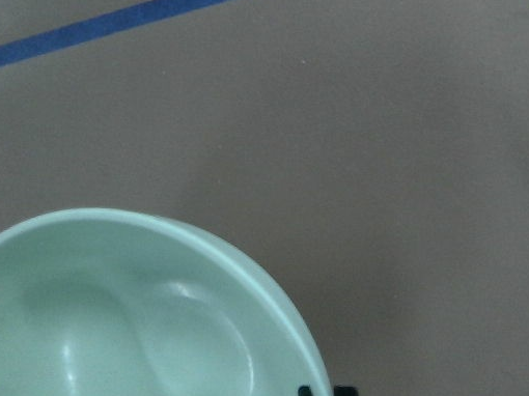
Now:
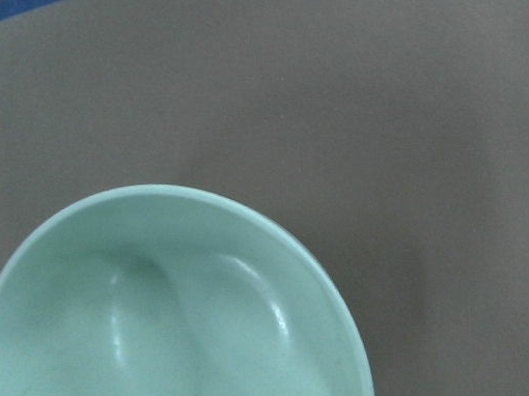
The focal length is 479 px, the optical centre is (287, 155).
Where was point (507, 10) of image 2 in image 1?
[425, 91]
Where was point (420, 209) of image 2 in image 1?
[344, 275]
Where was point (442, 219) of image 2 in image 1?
[364, 285]
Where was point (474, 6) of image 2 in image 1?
[395, 86]
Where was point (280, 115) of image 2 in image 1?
[216, 182]
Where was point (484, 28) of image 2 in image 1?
[404, 107]
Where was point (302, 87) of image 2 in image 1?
[237, 156]
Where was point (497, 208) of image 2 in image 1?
[414, 276]
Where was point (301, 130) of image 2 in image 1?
[235, 196]
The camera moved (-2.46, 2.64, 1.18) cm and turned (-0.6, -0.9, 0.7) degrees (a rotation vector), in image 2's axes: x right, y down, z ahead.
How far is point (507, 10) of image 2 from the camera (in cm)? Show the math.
Same point in image 1: (425, 91)
Lens distortion: small
Without the rotation = (425, 91) rotated by (0.6, 0.9, -0.7) degrees = (433, 84)
Shift in x = 433 - 507 = -74 px
Pixels from centre = 433 - 287 = 146 px
Depth = (focal length · move right - pixels from centre · move ahead) / shift = (479 · (-2.46) - 146 · 1.18) / (-74) = (-1178.34 - 172.28) / (-74) = -1350.62 / (-74) = 18.3 cm
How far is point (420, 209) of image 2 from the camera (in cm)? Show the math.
Same point in image 1: (344, 275)
Lens distortion: small
Without the rotation = (344, 275) rotated by (0.6, 0.9, -0.7) degrees = (353, 269)
Shift in x = 353 - 420 = -67 px
Pixels from centre = 353 - 287 = 66 px
Depth = (focal length · move right - pixels from centre · move ahead) / shift = (479 · (-2.46) - 66 · 1.18) / (-67) = (-1178.34 - 77.88) / (-67) = -1256.22 / (-67) = 18.7 cm
